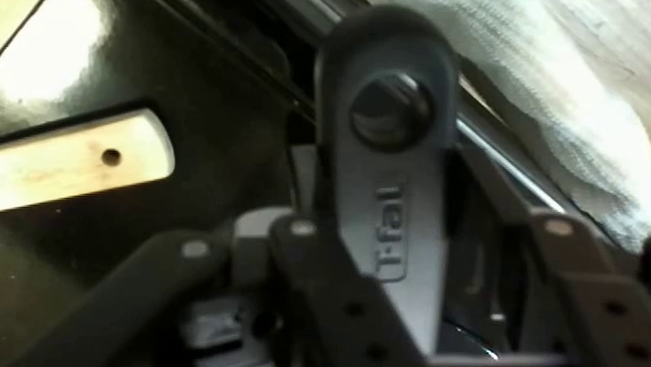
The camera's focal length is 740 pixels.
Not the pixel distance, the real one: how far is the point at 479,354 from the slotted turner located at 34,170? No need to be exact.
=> The distance is about 8 inches.
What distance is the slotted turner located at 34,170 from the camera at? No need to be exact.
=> Depth: 10 inches.
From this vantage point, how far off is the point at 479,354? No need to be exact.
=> The camera is 13 inches from the point at 479,354.
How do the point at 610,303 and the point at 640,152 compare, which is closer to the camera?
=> The point at 610,303 is nearer the lens.
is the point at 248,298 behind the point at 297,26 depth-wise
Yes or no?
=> No.
